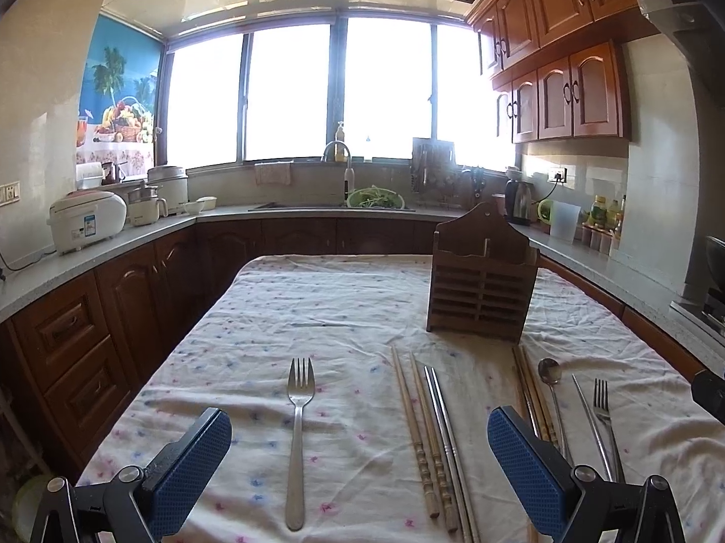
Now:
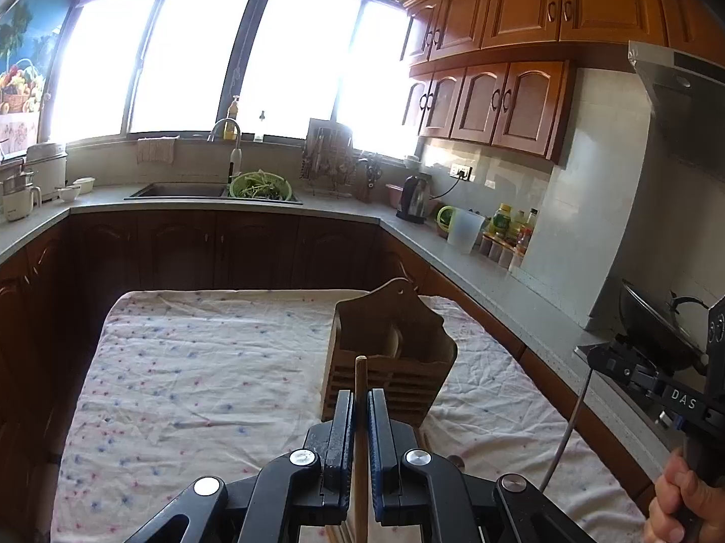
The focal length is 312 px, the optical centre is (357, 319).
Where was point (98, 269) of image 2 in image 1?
[224, 271]
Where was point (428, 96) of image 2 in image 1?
[513, 104]
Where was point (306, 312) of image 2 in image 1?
[418, 270]
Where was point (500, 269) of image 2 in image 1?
[601, 256]
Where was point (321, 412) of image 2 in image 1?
[427, 324]
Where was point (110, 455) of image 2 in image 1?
[226, 339]
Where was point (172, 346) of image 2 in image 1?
[297, 286]
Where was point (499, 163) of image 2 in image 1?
[591, 163]
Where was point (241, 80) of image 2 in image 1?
[342, 108]
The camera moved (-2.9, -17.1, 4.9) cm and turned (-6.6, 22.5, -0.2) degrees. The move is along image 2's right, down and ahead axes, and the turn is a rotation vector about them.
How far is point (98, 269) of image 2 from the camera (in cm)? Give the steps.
Same point in image 1: (224, 271)
Lens distortion: too large to triangulate
Depth by eye ≈ 101.0 cm
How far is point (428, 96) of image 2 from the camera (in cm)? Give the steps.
Same point in image 1: (513, 104)
Lens distortion: too large to triangulate
Depth by eye ≈ 137.8 cm
